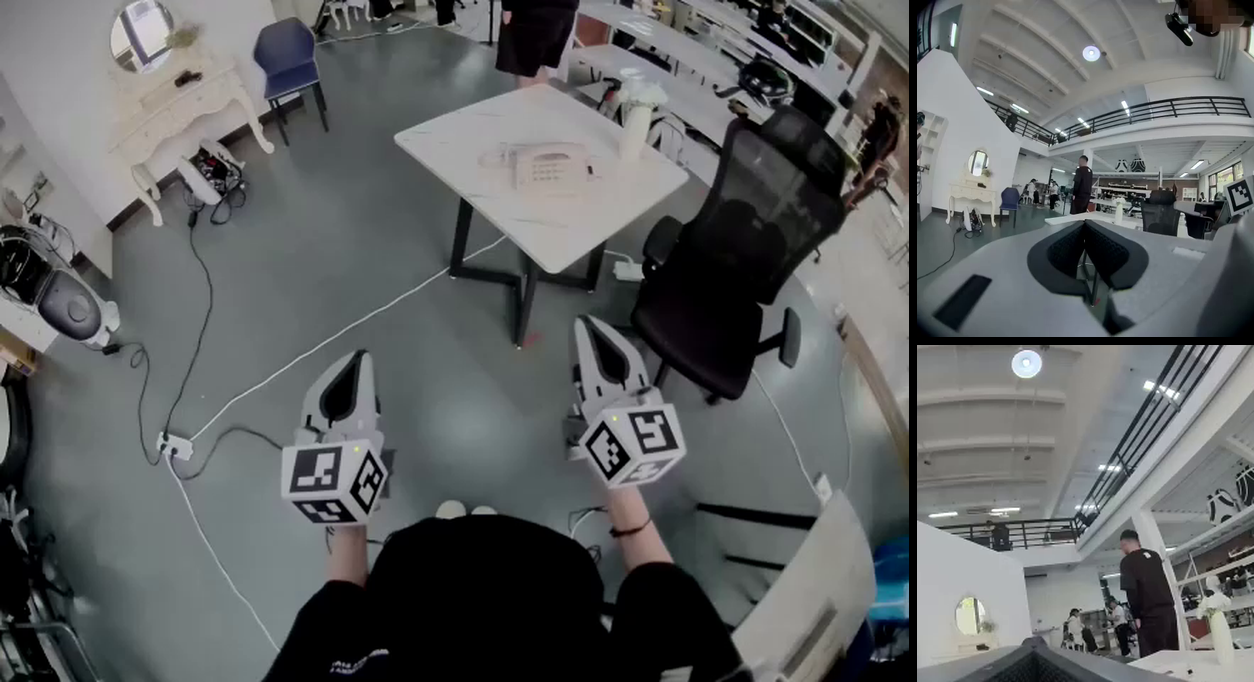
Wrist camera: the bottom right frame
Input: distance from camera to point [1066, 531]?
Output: 5.548 m.
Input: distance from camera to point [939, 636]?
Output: 1.743 m.
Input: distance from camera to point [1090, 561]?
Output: 5.394 m.
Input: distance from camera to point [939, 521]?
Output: 6.799 m.
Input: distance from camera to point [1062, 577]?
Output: 5.376 m.
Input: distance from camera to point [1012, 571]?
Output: 2.770 m.
